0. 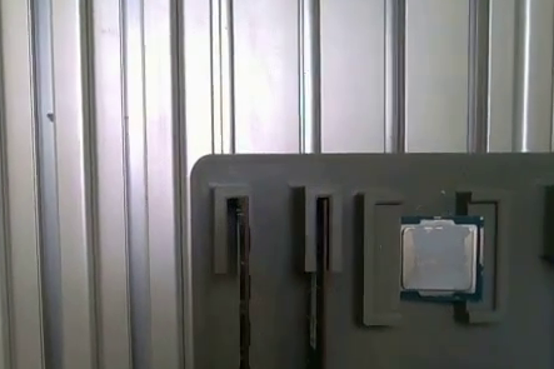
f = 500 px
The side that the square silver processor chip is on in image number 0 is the right.
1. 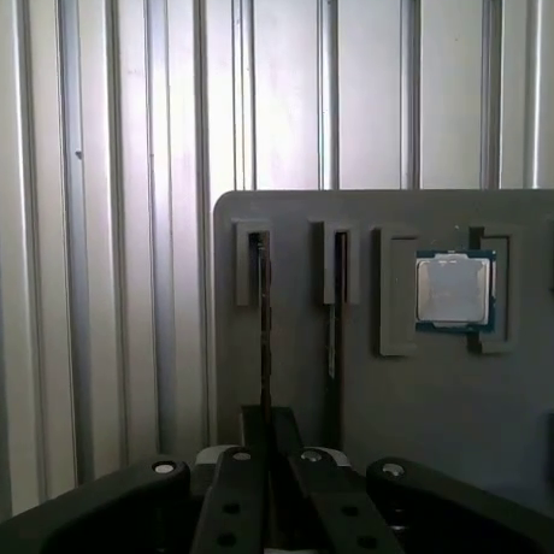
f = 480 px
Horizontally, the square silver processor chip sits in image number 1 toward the right.
